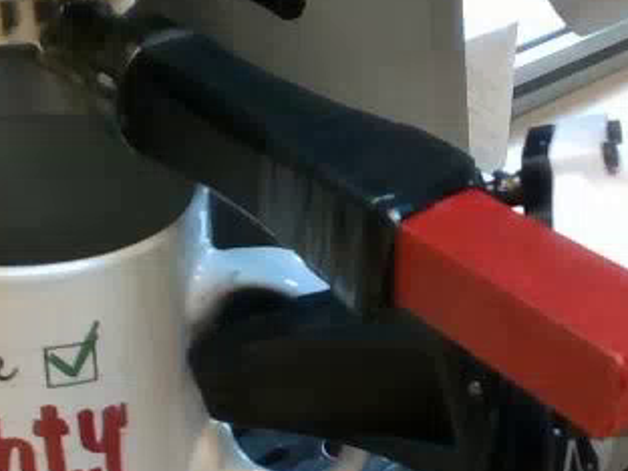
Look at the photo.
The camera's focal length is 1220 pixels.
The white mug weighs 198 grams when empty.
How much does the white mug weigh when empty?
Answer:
The white mug weighs 198 grams when empty.
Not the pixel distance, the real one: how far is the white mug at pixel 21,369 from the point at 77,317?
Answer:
1.8cm
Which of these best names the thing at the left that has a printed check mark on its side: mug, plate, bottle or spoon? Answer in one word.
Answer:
Mug
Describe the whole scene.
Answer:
A white mug with red lettering and a green check mark in a box stands at the left. Black and red mechanical parts, likely belonging to a gripper, stretch across the middle and right of the view. The background is pale, with a bright area at the upper right.
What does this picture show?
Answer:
It shows a close-up of a printed white mug beside black and red mechanical parts.
